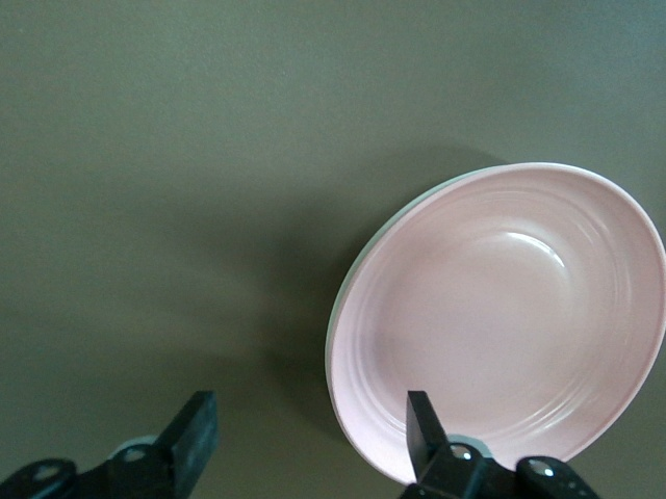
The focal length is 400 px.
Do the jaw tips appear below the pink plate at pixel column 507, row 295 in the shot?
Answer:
Yes.
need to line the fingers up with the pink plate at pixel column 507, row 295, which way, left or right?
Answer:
Right.
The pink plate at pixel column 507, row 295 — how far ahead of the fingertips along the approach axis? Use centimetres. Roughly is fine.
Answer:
7 cm.
